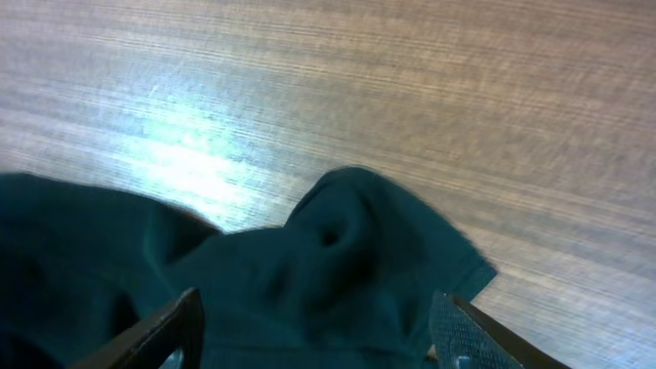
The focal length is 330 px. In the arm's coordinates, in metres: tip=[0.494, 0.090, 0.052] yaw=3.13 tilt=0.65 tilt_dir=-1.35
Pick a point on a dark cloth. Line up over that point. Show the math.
Dark cloth: pixel (318, 285)
Where the gripper would land: (347, 285)
Gap right in the image ≈ -0.013 m
Gap up in the image ≈ 0.001 m
Image right, in the arm's axes = (cos(yaw), sin(yaw)) = (cos(3.13), sin(3.13)) = (-1.000, 0.012)
Image up, in the arm's axes = (-sin(yaw), cos(yaw)) = (-0.012, -1.000)
Move = gap right × image right + gap up × image up = -0.013 × (-1.000, 0.012) + 0.001 × (-0.012, -1.000) = (0.013, -0.001) m
Goal = tip + move = (0.494, 0.090) + (0.013, -0.001) = (0.507, 0.089) m
Length of the move = √(0.013² + (-0.001)²) = 0.013 m
Lined up before moving (within 0.02 m)? 0.013 < 0.02, so yes
